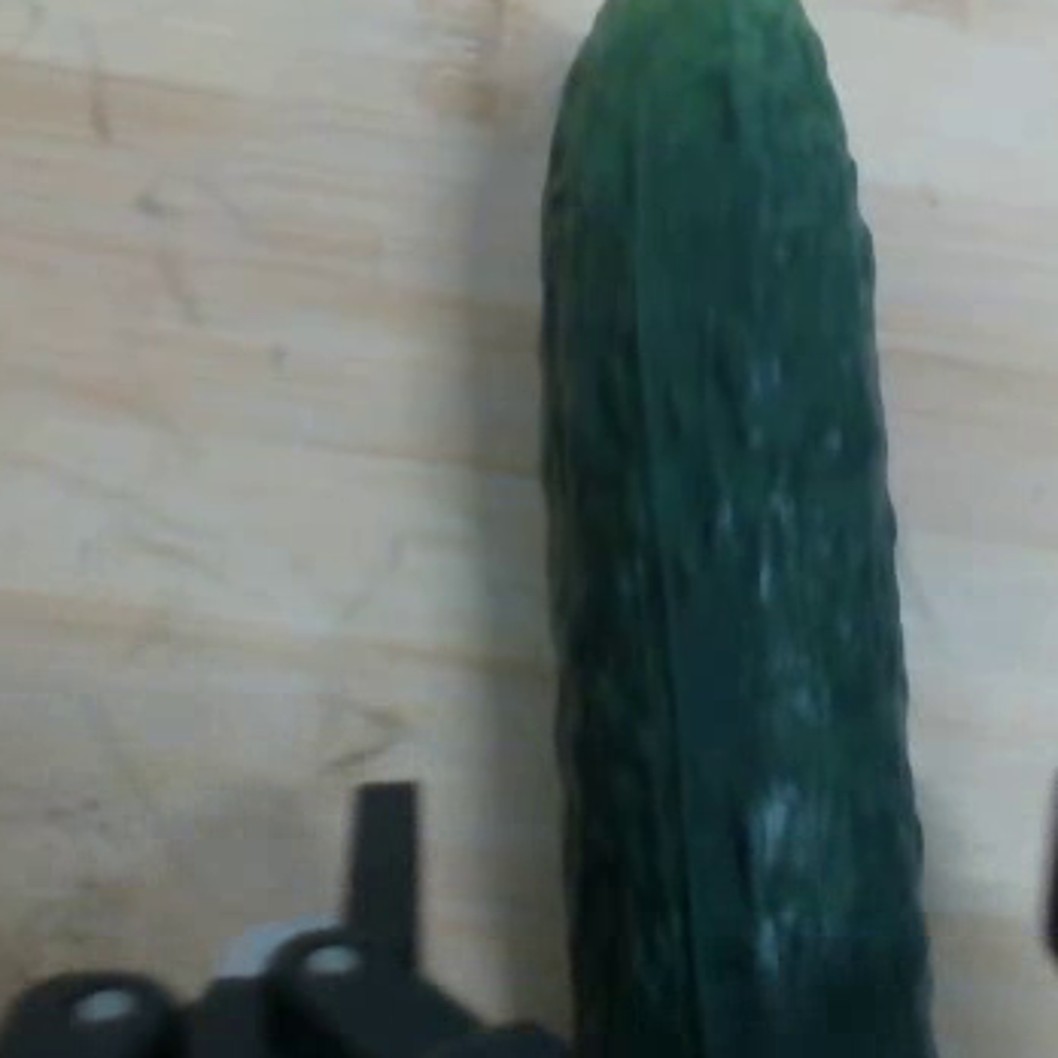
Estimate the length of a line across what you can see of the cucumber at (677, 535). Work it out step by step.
Physical span ~ 3.7 cm
Endpoints: (551, 545), (891, 520)
Span in pixels = sqrt((891 - 551)**2 + (545 - 520)**2) = 341 px
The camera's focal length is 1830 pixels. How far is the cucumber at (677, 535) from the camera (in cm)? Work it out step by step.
Depth = focal length * physical span / span in pixels = 1830 * 3.7 / 341 = 19.9 cm
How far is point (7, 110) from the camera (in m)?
0.248
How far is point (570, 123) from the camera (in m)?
0.219
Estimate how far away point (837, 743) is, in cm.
18.8
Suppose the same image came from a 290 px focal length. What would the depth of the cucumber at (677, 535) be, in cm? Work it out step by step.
Depth = focal length * physical span / span in pixels = 290 * 3.7 / 341 = 3.1 cm
